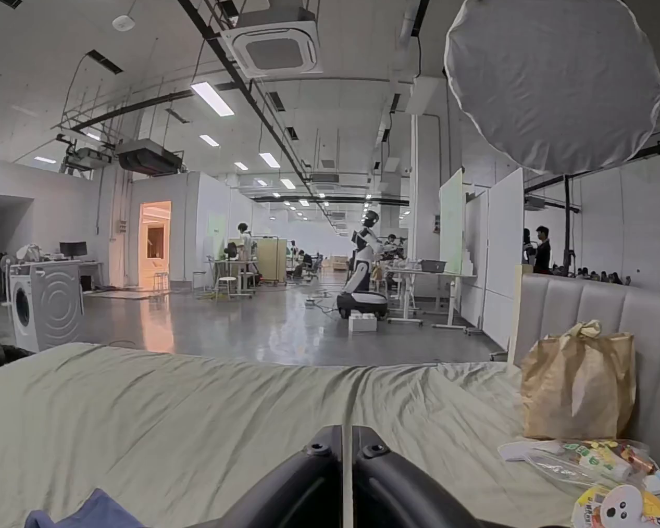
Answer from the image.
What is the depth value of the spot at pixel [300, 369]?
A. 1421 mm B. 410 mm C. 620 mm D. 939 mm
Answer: D
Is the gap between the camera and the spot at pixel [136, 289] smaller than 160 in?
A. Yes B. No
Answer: B
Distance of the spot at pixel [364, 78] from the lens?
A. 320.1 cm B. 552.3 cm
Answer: B
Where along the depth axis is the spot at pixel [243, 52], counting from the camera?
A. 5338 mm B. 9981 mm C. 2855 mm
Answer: C
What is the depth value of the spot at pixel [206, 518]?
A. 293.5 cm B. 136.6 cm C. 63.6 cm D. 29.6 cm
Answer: D
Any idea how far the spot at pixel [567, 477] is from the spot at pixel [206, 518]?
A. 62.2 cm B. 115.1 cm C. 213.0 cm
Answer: A
